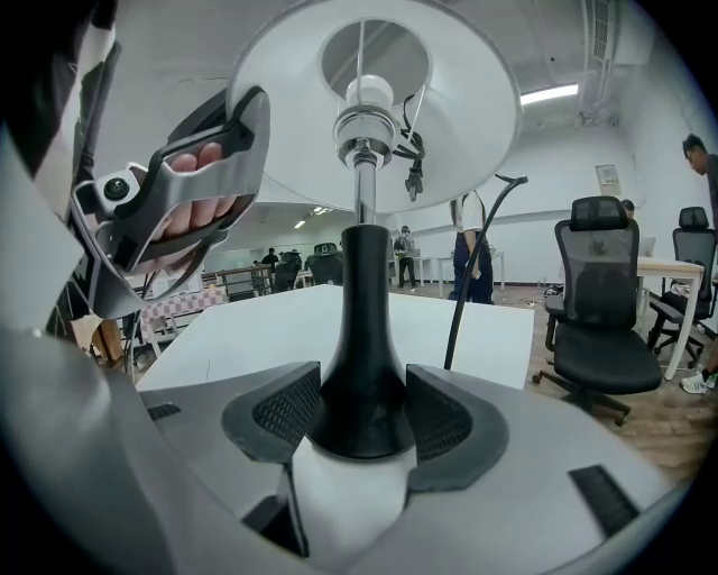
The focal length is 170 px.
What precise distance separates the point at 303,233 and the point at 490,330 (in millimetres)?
5611

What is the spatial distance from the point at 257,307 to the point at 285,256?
2058mm

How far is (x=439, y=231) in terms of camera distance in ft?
12.751

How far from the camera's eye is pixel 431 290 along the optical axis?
349.9 cm

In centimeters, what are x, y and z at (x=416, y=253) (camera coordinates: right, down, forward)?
(147.6, -77.0, 442.4)

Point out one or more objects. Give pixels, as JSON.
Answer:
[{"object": "black flared stem", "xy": [359, 326]}, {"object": "office chair", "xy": [601, 302]}, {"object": "bulb socket", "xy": [361, 119]}, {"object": "cord", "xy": [468, 270]}]

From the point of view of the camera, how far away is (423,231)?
4229 millimetres

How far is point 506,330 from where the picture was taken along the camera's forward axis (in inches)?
8.01

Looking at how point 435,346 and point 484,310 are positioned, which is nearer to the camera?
point 435,346

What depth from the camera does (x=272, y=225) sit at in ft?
16.484

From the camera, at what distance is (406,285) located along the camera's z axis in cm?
426.9

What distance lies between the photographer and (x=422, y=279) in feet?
13.081

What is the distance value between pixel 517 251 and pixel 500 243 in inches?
14.66

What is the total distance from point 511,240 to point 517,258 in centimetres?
37.6

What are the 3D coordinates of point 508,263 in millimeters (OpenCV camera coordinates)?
(2937, -369, 2772)

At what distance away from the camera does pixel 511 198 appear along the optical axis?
2452 millimetres
